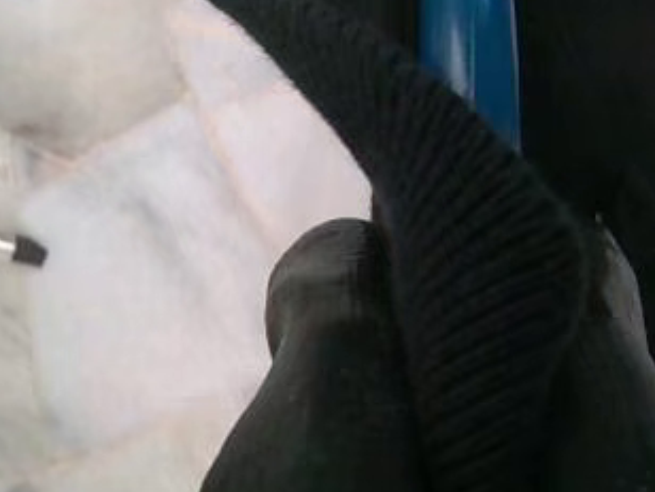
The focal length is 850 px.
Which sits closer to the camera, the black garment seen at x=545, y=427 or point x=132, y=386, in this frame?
I'd say the black garment seen at x=545, y=427.
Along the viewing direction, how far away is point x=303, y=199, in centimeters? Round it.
Around 74 cm.
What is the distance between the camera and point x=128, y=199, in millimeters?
805 mm.
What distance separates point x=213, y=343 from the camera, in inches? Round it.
31 in from the camera.
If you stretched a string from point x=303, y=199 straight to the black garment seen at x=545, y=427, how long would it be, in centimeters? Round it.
Just about 68 cm.
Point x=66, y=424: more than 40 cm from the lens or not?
Yes.
